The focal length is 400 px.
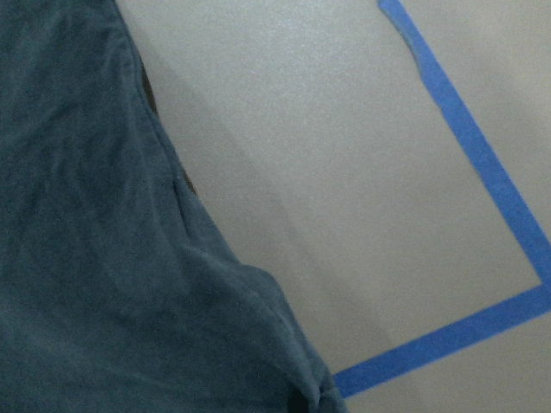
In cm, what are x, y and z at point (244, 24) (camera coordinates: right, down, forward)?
(-1.5, -9.1, 20.0)

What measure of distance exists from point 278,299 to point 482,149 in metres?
0.105

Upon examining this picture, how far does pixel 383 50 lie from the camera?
18.2 centimetres

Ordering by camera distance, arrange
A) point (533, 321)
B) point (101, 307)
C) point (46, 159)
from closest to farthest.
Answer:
point (533, 321) → point (101, 307) → point (46, 159)

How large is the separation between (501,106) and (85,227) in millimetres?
196

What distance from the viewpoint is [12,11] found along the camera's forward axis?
0.227 meters

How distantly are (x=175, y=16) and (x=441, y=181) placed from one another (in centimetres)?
15.6

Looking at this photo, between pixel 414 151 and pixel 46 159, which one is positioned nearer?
pixel 414 151

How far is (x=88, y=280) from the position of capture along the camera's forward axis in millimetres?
189

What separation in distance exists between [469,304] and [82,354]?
0.167 m

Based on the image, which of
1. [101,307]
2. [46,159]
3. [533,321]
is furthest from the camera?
[46,159]

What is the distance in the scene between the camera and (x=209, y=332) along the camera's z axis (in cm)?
17.0

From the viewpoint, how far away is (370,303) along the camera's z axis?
0.164 metres

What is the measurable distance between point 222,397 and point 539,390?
0.400 feet

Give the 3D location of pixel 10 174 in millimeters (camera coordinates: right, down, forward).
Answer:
(-137, -17, 208)

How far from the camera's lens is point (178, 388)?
0.170 m

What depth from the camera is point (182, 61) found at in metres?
0.203

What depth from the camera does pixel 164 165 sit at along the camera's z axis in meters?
0.188

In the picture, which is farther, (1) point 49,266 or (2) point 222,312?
(1) point 49,266

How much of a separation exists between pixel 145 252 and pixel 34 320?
0.065 m

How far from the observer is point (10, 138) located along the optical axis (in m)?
0.212

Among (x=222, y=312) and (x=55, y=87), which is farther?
(x=55, y=87)

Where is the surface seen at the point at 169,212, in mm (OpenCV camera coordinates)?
(-48, 3, 183)
